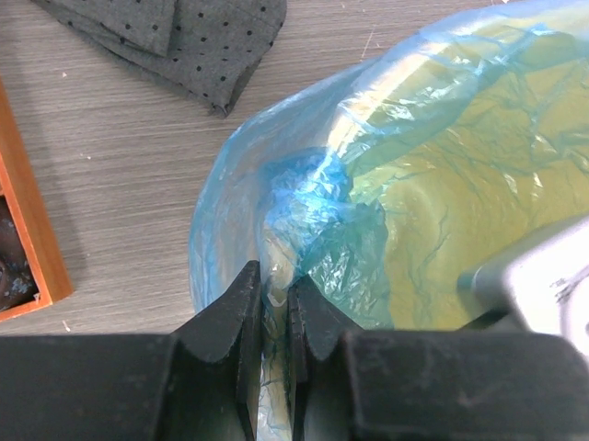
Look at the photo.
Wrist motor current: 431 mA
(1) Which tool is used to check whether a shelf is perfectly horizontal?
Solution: A spirit level
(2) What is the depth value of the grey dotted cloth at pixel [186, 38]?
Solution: Close to 32.2 cm.
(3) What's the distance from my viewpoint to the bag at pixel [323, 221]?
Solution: Estimated at 12.2 cm.
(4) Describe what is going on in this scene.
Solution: A black gripper is closed on the edge of a thin, see-through blue plastic bag, which has something yellow showing behind or inside it. The bag is over a grey wood-look surface, with a dotted grey cloth and part of an orange-edged box nearby. A white object is partly visible at the right.
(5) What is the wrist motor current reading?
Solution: The wrist motor current is 431 mA.
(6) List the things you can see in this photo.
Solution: Plastic bag, dotted cloth, orange-edged box, gripper fingers, white object, wood-look surface
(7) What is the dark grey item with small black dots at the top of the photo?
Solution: It looks like a folded piece of cloth.
